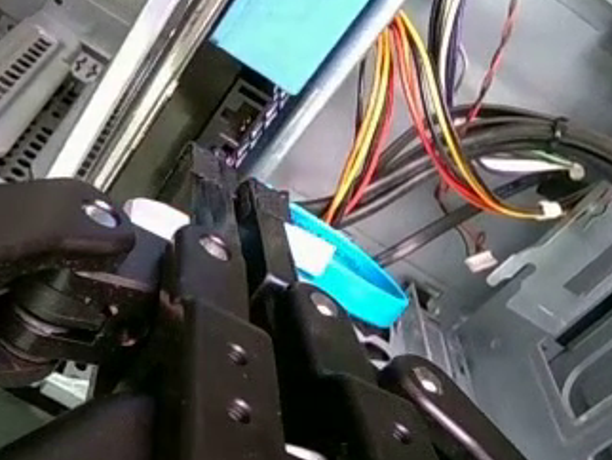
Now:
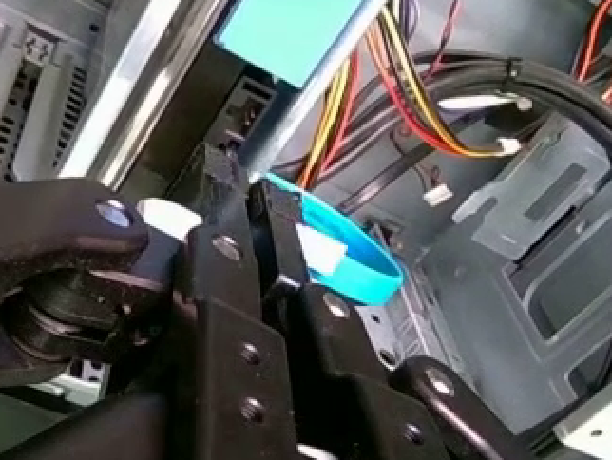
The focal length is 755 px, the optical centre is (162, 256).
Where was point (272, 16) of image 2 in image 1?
[269, 17]
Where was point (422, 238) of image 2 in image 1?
[463, 306]
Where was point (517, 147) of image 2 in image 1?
[559, 212]
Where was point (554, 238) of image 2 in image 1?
[603, 323]
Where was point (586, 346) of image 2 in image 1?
out of view
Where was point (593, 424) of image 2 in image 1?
out of view
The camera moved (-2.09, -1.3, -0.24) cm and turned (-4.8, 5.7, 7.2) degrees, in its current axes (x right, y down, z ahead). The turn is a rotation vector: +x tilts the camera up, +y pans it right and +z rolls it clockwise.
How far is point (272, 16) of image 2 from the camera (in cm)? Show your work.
Match in image 1: (269, 17)
Lens distortion: small
Without the rotation = (269, 17) rotated by (4.8, -5.7, -7.2) degrees = (160, -60)
Parallax in x = 160 - 272 = -112 px
Pixels from centre = 160 - 162 = -2 px
Depth = (focal length * move right - pixels from centre * move ahead) / parallax = (755 * (-2.09) - (-2) * (-0.24)) / (-112) = (-1577.95 - 0.48) / (-112) = -1578.43 / (-112) = 14.1 cm
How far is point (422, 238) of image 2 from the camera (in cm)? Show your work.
Match in image 1: (463, 306)
Lens distortion: small
Without the rotation = (463, 306) rotated by (4.8, -5.7, -7.2) degrees = (379, 210)
Parallax in x = 379 - 422 = -43 px
Pixels from centre = 379 - 162 = 217 px
Depth = (focal length * move right - pixels from centre * move ahead) / parallax = (755 * (-2.09) - 217 * (-0.24)) / (-43) = (-1577.95 - (-52.08)) / (-43) = -1525.87 / (-43) = 35.5 cm
